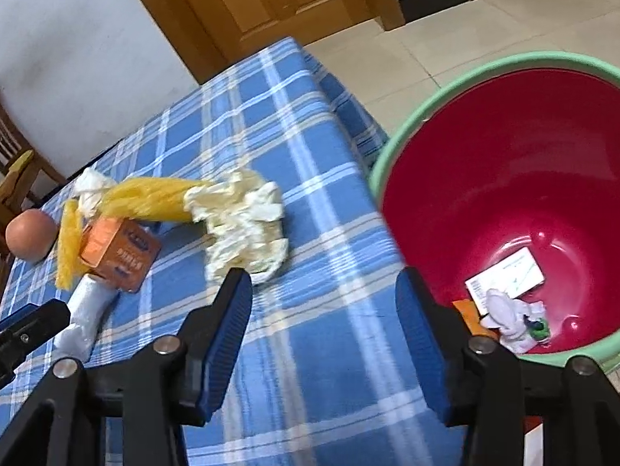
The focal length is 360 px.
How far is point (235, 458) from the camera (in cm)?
14.0
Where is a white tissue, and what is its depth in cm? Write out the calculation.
Location: (240, 209)
Endpoints: (226, 177), (258, 284)
Size in pixels = sqrt((258 - 226)**2 + (284 - 177)**2) = 112 px
Actual size ~ 6.5 cm
Distance = focal length * actual size / size in pixels = 360 * 6.5 / 112 = 20.9 cm
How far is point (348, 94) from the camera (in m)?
0.500
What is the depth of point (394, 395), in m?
0.138
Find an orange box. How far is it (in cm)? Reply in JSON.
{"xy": [118, 249], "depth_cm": 23.7}
